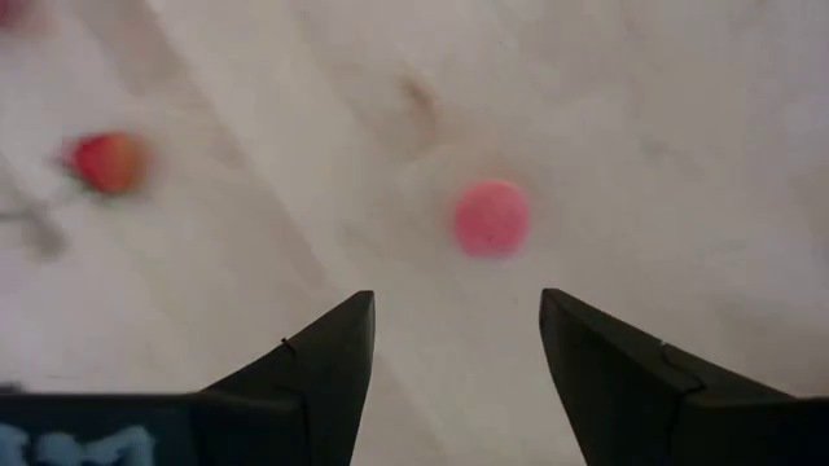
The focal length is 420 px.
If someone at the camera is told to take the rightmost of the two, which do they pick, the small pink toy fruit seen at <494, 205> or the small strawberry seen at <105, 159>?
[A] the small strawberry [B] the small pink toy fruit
B
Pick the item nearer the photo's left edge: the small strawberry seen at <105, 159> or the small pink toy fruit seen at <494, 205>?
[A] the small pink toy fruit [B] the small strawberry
B
